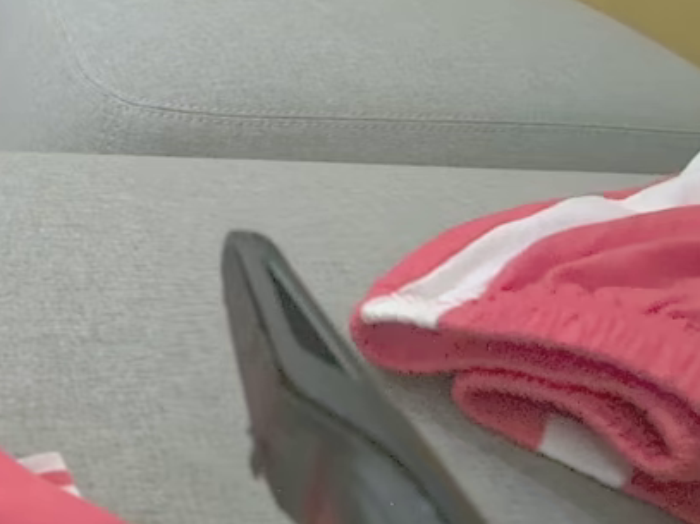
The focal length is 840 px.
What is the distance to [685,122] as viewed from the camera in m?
0.69

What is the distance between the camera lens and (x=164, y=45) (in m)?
0.56

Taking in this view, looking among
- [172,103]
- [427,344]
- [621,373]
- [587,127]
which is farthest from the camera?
[587,127]

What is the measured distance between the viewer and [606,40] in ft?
2.47

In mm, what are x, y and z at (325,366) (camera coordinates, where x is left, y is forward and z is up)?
(2, 87, -10)

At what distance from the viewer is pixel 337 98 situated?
1.852 ft

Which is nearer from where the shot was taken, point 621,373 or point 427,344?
point 621,373

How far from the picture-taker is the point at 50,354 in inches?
8.74

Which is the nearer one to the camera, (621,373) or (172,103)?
(621,373)

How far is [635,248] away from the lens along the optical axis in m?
0.27

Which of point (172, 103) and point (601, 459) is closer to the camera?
point (601, 459)

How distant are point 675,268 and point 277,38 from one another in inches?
14.89

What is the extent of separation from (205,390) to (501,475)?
7.4 centimetres

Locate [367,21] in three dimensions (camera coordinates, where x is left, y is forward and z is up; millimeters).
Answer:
(-13, 646, 177)

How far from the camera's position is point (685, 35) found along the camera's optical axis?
0.87 m

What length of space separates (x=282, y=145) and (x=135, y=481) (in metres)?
0.37

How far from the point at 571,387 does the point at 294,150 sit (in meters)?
0.34

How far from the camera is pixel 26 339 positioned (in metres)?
0.23

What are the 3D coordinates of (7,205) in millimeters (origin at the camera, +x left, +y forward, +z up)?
(121, 290, 20)

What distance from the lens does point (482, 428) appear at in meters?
0.25

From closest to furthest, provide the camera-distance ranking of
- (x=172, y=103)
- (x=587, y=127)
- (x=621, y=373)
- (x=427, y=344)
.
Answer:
(x=621, y=373), (x=427, y=344), (x=172, y=103), (x=587, y=127)

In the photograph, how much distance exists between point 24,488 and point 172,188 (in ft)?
0.64

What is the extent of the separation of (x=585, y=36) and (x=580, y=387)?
570 millimetres
